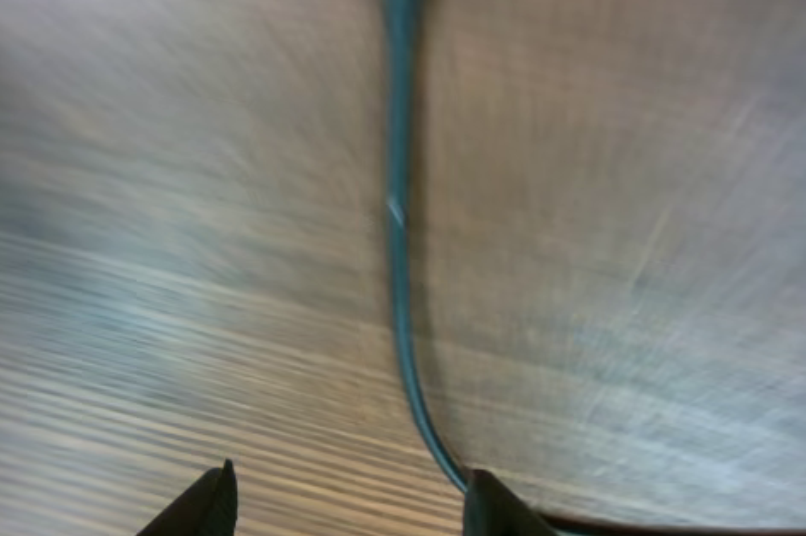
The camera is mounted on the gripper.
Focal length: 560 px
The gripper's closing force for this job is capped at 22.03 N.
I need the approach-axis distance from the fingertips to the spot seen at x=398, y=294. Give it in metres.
approximately 0.039 meters
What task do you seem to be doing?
picking up or moving a cable
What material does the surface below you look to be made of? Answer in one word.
wood
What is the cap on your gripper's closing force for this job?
22.03 N
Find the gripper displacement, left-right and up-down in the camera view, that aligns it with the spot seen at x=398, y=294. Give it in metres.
right: 0.011 meters and up: 0.020 meters
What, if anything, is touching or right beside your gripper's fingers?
a thin dark cable
